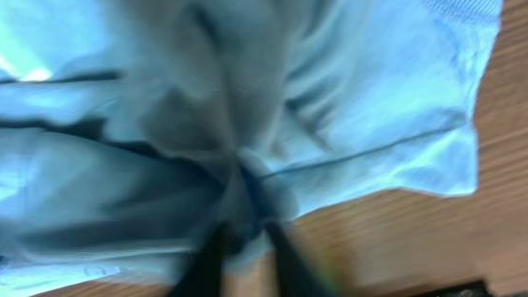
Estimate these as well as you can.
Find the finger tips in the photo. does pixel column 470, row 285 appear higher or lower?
Lower.
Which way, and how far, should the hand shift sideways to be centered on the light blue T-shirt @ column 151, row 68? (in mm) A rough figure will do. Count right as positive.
-41
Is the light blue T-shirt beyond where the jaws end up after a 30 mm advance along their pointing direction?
Yes.
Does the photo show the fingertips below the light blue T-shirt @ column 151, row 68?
Yes.
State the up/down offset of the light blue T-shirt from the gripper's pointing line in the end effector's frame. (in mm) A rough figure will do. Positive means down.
-38
